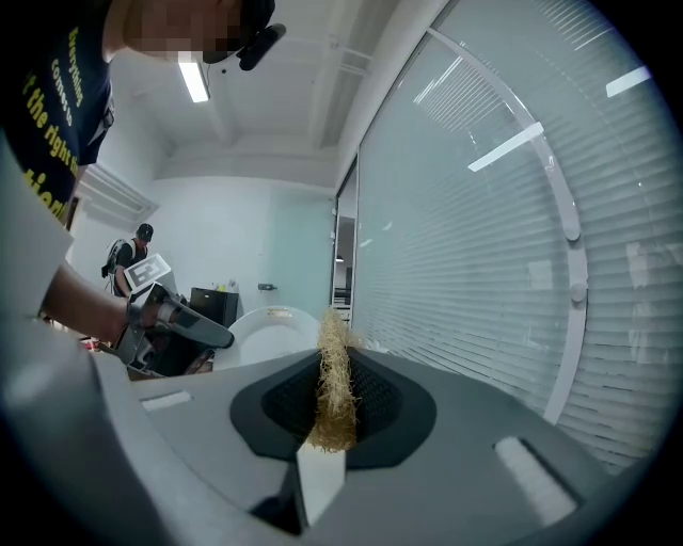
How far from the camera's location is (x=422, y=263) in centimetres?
54.0

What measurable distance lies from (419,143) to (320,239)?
1693 millimetres

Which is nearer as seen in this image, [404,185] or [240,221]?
[404,185]

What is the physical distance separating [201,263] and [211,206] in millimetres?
802

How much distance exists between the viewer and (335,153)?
2.458 meters

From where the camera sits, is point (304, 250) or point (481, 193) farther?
point (304, 250)

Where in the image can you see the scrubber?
(335,373)

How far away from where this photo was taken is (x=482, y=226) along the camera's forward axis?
0.320 m

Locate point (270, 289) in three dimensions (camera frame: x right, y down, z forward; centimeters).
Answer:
(-85.8, 26.7, 186.4)

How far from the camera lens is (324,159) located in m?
2.400

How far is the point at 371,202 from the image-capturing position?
1005 millimetres

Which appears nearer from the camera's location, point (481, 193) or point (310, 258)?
point (481, 193)

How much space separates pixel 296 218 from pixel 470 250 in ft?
6.681

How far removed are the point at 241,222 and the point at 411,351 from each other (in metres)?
2.249

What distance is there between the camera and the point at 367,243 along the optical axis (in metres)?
1.017

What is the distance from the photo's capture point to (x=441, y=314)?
43.2 cm

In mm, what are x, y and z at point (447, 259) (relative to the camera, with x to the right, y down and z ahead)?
(323, -24, 432)

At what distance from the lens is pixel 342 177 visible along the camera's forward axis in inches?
73.50
